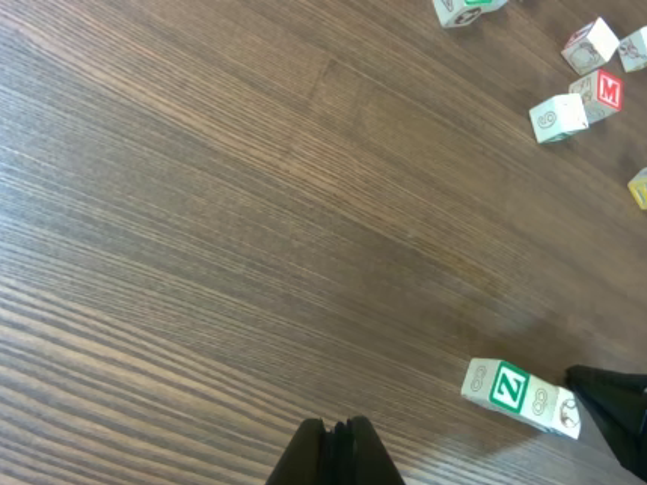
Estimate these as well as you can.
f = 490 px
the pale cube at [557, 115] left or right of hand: right
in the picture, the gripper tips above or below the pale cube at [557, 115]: below
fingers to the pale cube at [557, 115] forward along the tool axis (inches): 13.1
